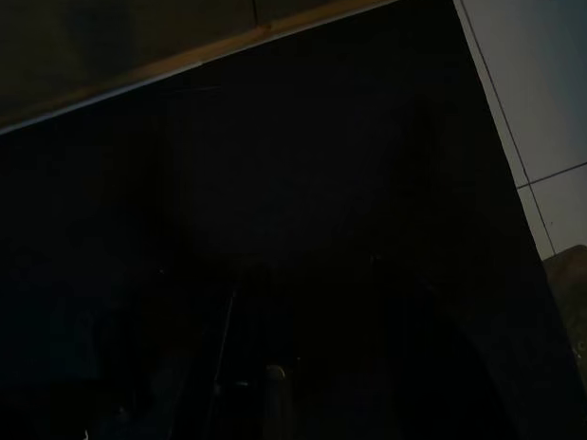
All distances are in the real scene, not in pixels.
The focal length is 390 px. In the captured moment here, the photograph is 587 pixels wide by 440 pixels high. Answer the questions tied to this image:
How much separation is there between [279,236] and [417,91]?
14.12 inches

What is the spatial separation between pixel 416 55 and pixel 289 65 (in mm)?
230

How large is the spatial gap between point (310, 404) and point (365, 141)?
18.56 inches

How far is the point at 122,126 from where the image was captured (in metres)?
0.70

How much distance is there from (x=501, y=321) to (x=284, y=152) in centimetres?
48.0

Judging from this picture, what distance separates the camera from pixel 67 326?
68.9 cm

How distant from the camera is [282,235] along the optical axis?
2.255 feet

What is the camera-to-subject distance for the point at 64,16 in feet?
1.44

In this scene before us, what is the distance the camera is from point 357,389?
2.185 feet

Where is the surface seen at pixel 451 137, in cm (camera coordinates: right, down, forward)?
(28.3, -14.9, 68.2)

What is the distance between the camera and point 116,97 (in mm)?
693

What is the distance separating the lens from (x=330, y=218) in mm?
685

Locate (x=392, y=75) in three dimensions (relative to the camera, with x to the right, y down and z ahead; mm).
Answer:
(177, -260, 682)

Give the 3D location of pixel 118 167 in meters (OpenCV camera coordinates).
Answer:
(-0.320, -0.097, 0.697)

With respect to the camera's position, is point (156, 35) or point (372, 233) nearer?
point (156, 35)

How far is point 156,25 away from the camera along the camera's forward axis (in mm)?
511

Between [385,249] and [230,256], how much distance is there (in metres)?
0.28

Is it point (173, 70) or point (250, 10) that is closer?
point (250, 10)

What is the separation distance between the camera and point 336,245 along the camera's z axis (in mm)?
684

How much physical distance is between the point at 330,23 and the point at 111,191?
500 millimetres

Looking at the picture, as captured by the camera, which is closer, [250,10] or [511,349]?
[250,10]
